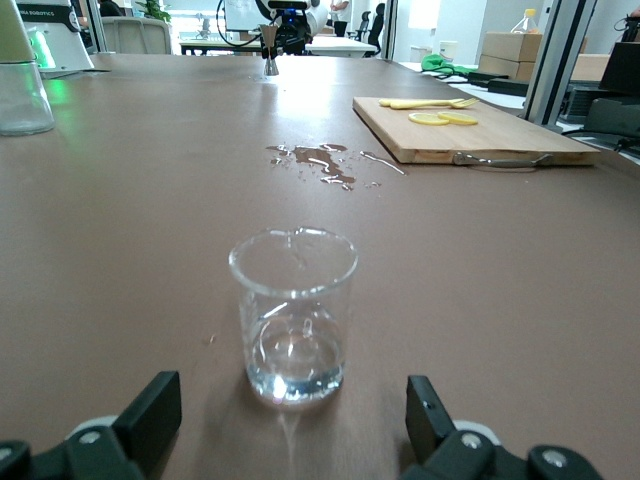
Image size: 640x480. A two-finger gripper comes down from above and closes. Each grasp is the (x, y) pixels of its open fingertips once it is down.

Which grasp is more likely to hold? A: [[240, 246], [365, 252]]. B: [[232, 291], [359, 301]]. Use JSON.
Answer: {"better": "B", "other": "slips"}

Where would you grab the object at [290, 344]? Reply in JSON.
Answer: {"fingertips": [[233, 283], [370, 300]]}

